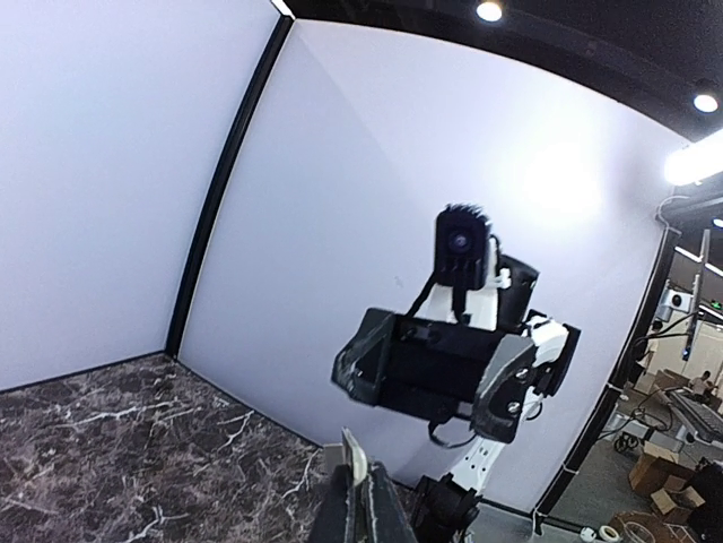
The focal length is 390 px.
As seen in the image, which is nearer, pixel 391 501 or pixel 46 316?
pixel 391 501

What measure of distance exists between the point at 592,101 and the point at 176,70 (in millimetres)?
873

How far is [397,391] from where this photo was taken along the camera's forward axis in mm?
255

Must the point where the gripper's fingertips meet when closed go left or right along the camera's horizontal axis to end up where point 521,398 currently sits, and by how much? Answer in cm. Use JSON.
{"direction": "right", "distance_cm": 9.8}

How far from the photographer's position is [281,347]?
89.5cm

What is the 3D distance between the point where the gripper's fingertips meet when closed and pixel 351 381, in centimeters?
12.8

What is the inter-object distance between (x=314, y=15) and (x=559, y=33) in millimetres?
2210

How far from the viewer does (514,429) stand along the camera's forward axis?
0.670ft

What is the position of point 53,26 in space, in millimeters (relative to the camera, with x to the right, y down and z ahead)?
(-457, -377, 384)

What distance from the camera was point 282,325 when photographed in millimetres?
894

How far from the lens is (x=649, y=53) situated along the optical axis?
1712mm

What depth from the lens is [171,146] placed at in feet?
2.458

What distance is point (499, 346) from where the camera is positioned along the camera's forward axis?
0.205 metres

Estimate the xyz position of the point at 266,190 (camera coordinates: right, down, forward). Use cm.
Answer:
(-20.7, -19.8, 90.5)

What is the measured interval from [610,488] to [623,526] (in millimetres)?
2783

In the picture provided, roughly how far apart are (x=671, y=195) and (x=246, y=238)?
97.6 cm

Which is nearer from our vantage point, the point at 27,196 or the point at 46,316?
the point at 27,196

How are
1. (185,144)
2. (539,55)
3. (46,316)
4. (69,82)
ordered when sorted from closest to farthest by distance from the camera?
1. (69,82)
2. (46,316)
3. (185,144)
4. (539,55)

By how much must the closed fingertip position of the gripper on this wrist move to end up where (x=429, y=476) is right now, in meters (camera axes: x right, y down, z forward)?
(0.175, 0.409, 0.697)

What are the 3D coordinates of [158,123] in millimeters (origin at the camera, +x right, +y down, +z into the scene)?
(-396, -305, 688)

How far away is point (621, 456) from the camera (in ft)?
10.535

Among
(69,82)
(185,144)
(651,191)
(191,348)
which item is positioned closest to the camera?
(69,82)

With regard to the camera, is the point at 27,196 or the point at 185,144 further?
the point at 185,144

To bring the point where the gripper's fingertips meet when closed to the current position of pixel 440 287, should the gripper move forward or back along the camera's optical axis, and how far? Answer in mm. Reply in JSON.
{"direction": "forward", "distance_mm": 178}

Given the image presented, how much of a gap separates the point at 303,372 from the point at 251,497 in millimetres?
354

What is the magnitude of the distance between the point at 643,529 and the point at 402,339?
2.859 feet

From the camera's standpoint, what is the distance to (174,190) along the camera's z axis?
2.668 feet
